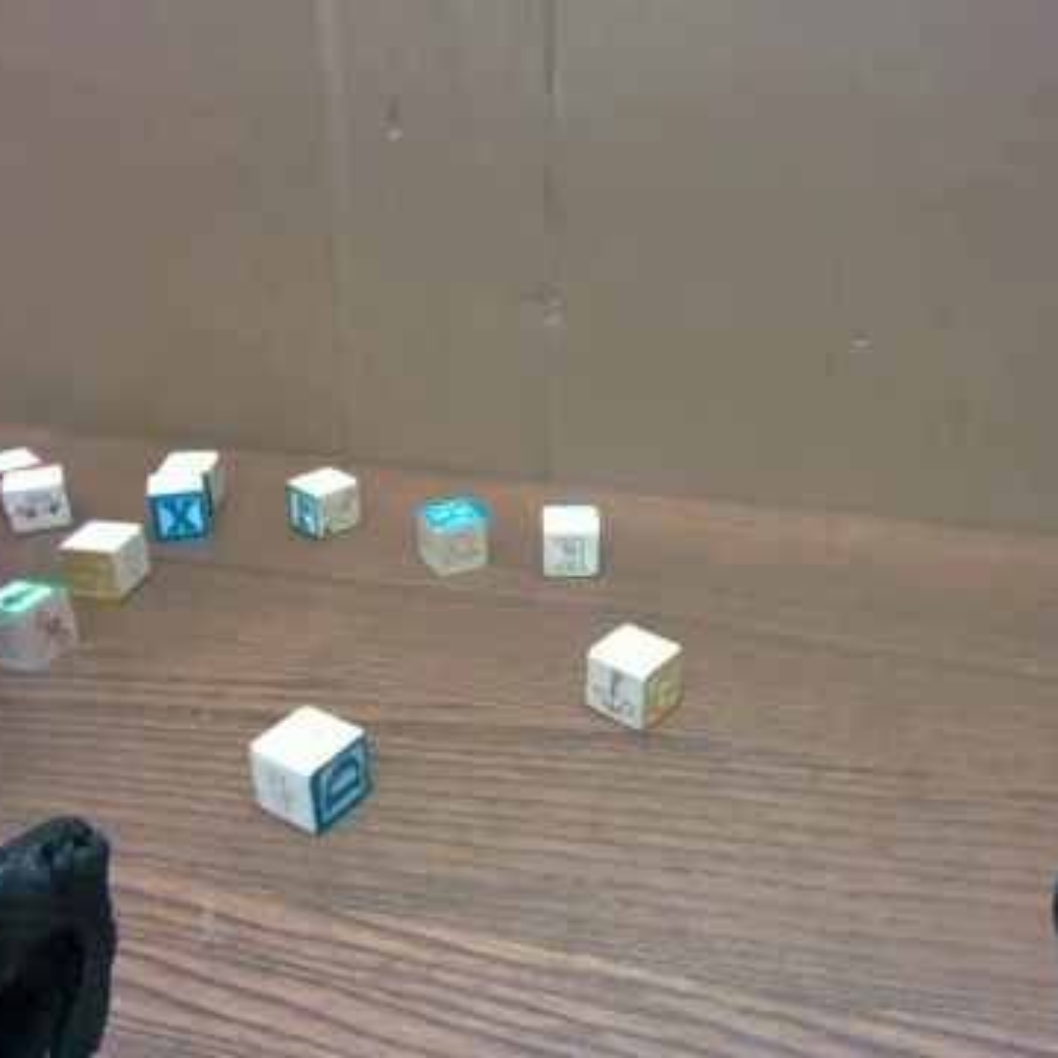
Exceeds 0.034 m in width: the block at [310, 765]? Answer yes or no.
Yes.
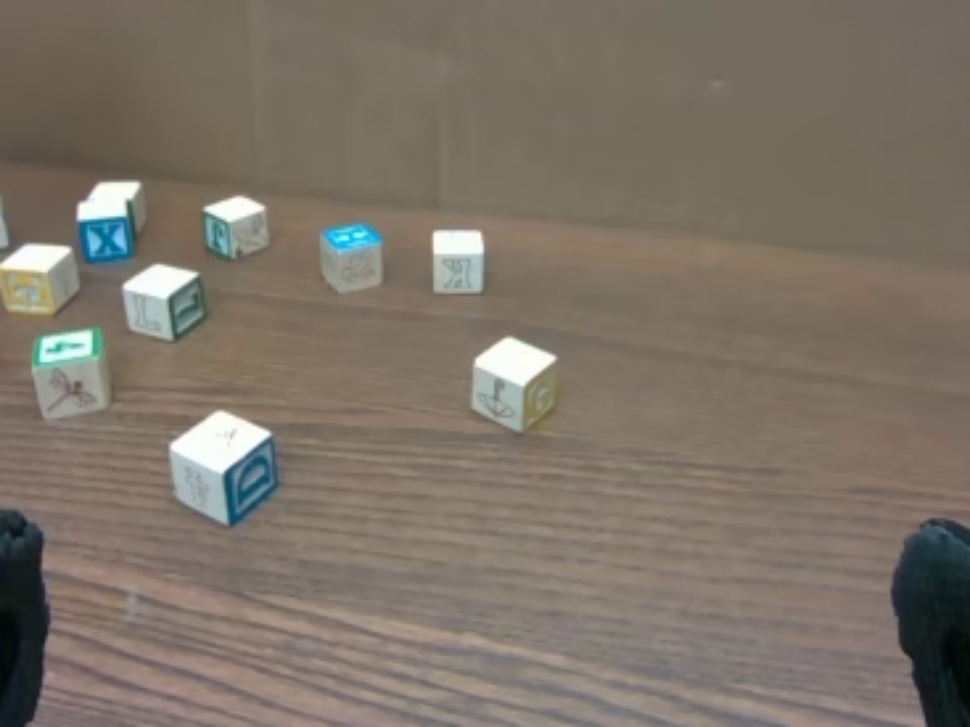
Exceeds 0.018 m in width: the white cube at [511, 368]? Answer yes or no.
Yes.
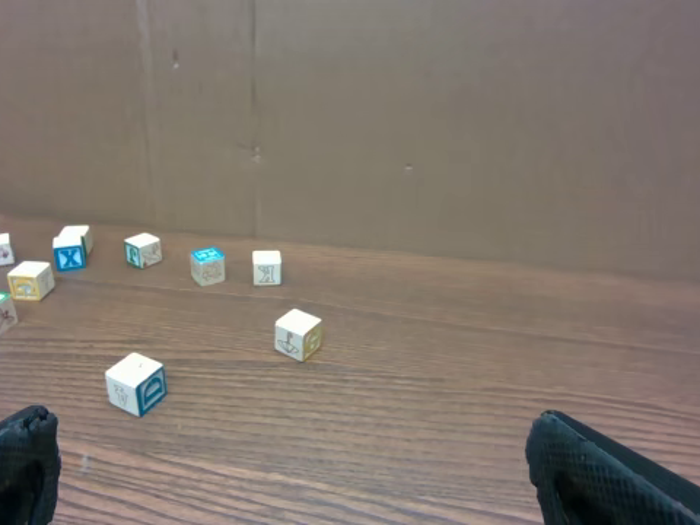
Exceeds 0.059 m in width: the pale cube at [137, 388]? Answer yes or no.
No.
